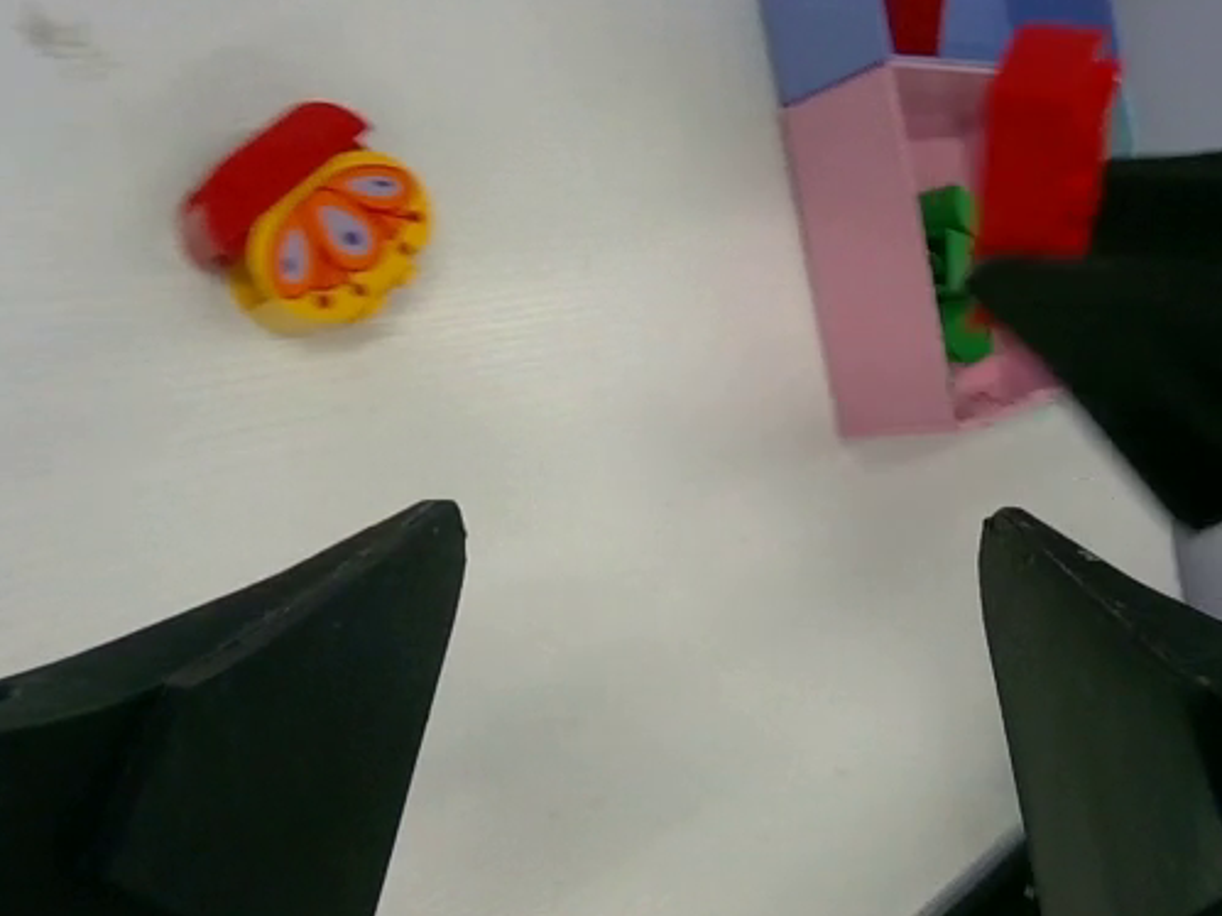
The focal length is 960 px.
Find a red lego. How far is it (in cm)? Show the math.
Position in the image: (309, 133)
Edges: (187, 249), (340, 108)
Apparent size = sqrt((340 - 187)^2 + (249 - 108)^2) = 208 px
Actual size ≈ 6.2 cm
Depth = focal length * actual size / apparent size = 960 * 6.2 / 208 = 28.6 cm
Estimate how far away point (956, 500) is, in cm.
53.5
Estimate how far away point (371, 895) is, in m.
0.12
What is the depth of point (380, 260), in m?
0.30
